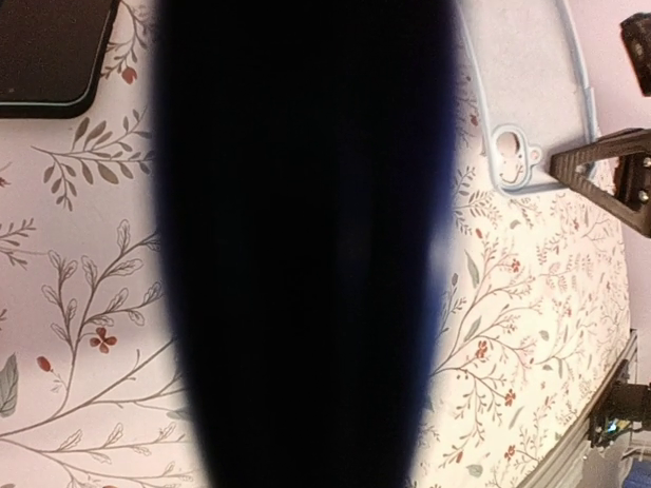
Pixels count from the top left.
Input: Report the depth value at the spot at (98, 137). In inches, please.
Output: 5.8 in
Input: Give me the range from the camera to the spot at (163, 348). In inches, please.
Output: 6.1 in
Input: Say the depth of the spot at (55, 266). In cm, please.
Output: 13.3 cm
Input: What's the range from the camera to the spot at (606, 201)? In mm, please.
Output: 178 mm
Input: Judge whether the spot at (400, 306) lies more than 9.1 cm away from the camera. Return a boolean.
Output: true
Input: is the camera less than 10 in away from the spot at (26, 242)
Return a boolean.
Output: true
